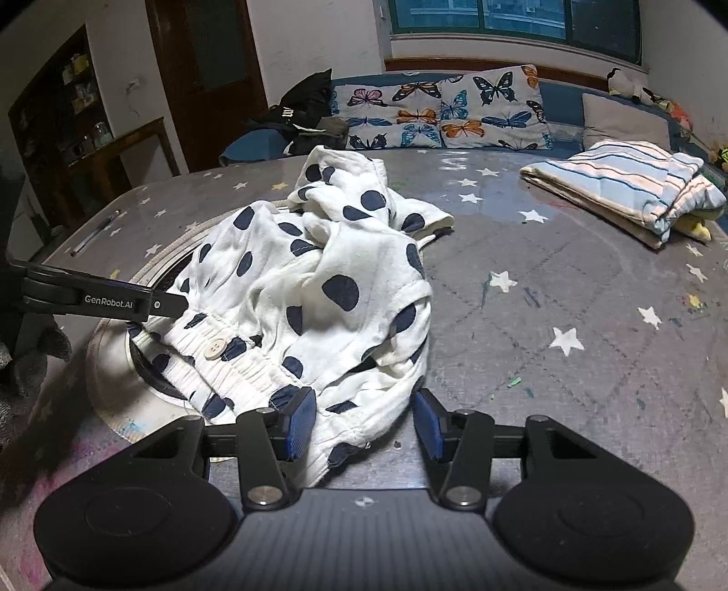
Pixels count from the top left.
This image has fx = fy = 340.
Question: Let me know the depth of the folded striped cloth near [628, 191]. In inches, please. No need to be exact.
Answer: 10 in

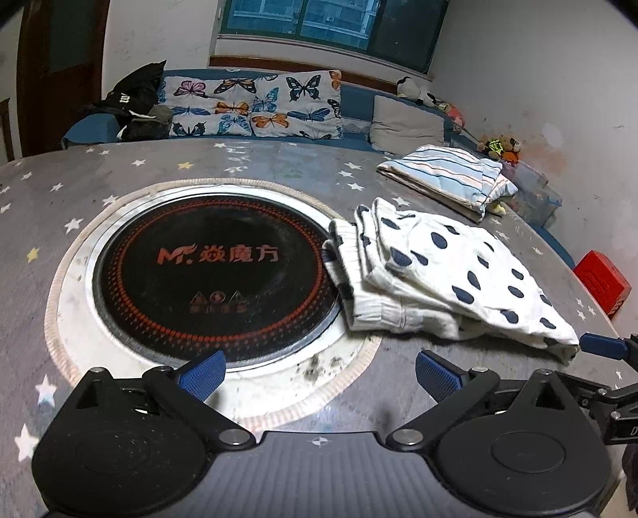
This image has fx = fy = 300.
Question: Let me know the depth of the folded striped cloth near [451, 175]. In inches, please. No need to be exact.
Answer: 18 in

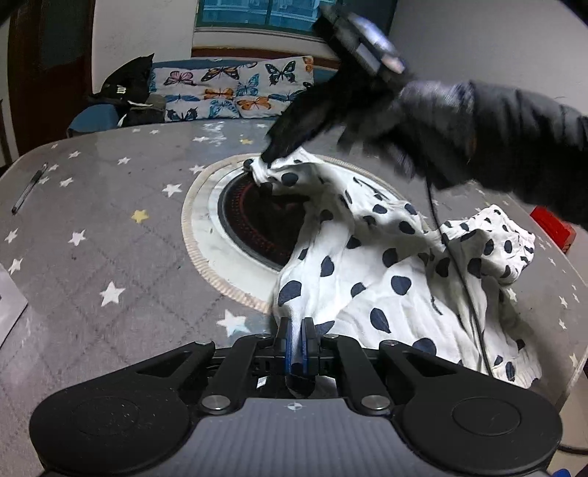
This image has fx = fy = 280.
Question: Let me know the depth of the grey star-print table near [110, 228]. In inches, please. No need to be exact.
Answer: 10 in

